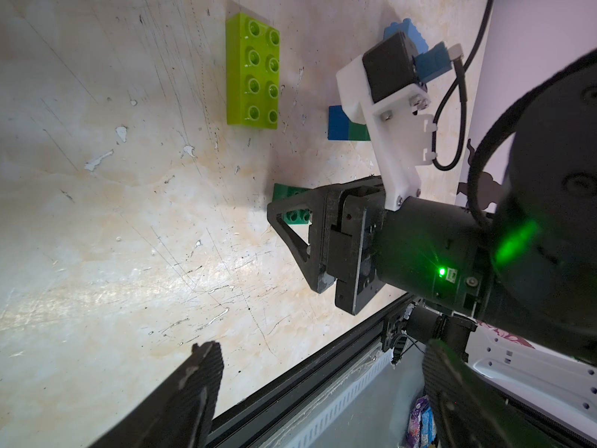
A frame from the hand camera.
From the tips of the fingers, how far is it to the lime brick @ (250, 38)? Use a full sentence.
Distance from the claw tips to the lime brick @ (250, 38) is estimated at 17.7 centimeters.
